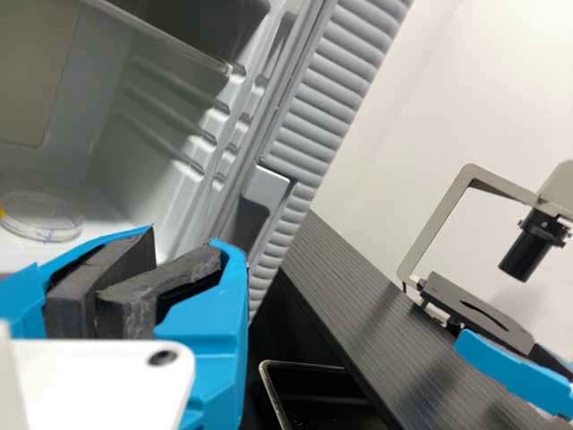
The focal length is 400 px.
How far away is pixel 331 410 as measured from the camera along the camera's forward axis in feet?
1.82

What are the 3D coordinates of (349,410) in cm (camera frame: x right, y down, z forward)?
(9.2, 27.9, 57.0)

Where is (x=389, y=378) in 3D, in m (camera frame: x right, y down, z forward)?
(0.106, 0.167, 0.407)

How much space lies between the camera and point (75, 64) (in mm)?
297

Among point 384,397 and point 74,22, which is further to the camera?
point 384,397

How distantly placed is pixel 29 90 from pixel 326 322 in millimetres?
346

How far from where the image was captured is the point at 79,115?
1.040 feet

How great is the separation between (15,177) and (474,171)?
23.18 inches

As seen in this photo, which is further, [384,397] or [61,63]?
[384,397]

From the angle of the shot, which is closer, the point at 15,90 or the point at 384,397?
the point at 15,90

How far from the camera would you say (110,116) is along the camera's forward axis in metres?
0.33

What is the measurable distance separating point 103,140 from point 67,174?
0.131 ft

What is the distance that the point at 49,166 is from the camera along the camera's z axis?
1.054 ft

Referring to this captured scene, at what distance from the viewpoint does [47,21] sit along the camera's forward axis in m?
0.27

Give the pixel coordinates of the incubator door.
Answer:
(309, 117)

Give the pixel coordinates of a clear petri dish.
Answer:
[40, 218]

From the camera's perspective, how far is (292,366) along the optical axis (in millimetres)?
517

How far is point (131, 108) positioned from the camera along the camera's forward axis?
0.34 meters

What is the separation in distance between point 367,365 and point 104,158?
31.7cm
